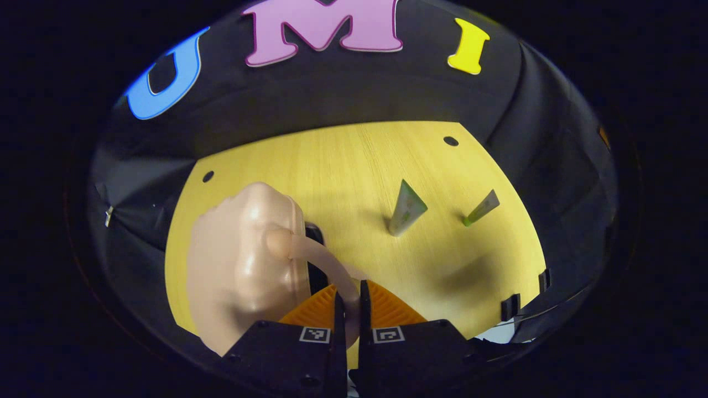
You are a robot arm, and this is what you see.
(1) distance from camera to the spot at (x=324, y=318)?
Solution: Roughly 81 mm from the viewpoint.
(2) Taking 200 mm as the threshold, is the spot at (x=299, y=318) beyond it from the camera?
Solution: no
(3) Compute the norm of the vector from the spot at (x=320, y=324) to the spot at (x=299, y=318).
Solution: approx 14 mm
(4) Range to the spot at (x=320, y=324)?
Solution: Approximately 74 mm.
